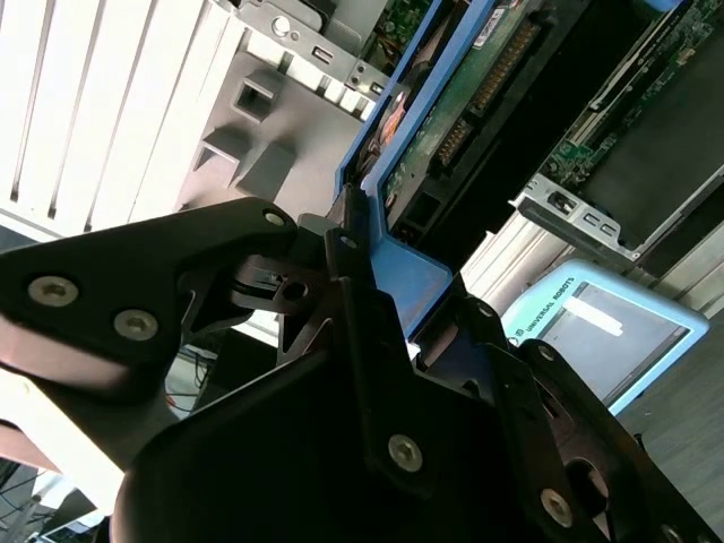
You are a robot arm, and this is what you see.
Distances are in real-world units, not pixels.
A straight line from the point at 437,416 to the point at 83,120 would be 492 mm long.
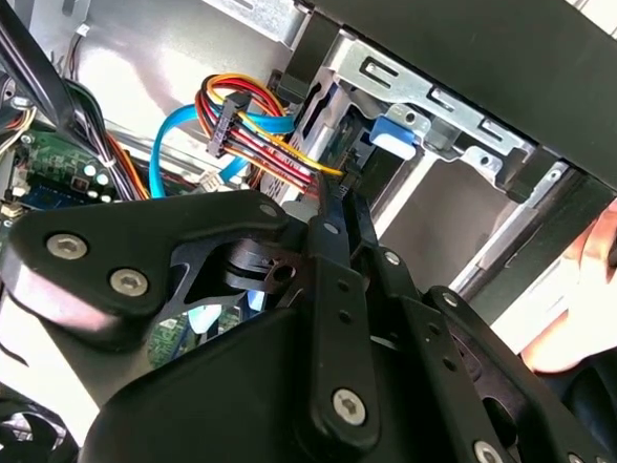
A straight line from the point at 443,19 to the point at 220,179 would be 177 mm long.
